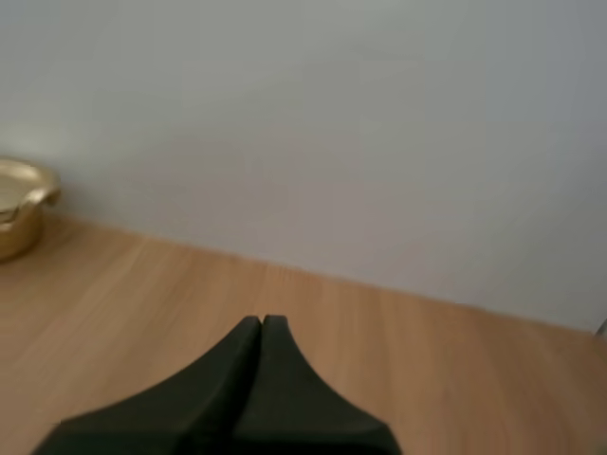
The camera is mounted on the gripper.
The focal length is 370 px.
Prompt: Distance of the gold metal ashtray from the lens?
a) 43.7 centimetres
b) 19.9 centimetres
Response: a)

